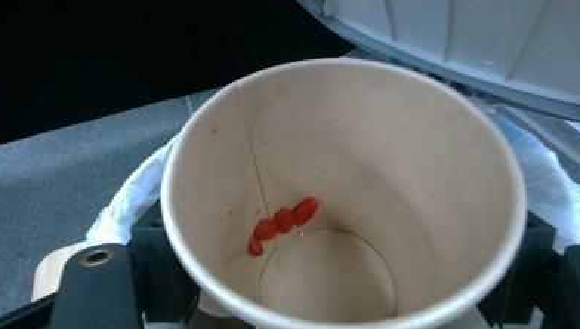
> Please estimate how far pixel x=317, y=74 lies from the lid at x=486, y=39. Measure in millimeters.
99 millimeters
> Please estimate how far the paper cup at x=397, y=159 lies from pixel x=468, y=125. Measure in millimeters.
33 millimeters
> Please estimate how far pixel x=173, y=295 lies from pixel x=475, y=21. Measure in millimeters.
158 millimeters
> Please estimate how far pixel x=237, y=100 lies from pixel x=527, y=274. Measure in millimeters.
83 millimeters
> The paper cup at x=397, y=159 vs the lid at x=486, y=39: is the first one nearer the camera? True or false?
true
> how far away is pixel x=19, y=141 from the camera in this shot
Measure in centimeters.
Approximately 139.9 centimeters.
